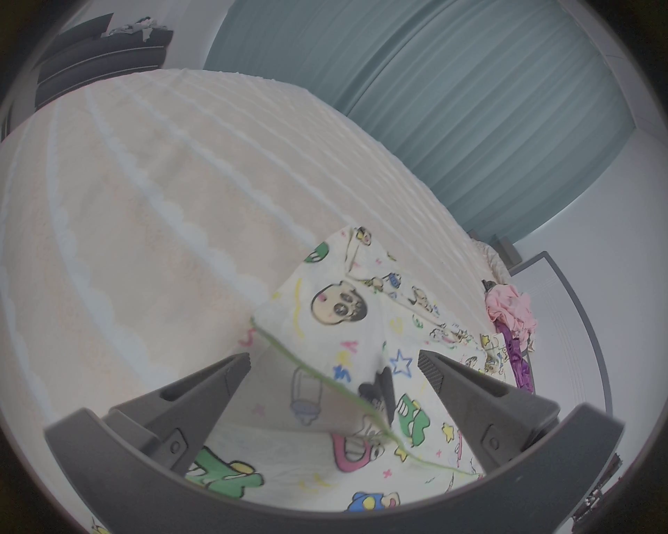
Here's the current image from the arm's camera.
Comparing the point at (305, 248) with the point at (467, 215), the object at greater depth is the point at (467, 215).
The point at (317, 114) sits 49.7 cm from the camera.
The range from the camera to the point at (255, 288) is 11.6 cm.
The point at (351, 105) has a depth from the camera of 96.8 cm.
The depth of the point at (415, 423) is 11.8 cm.
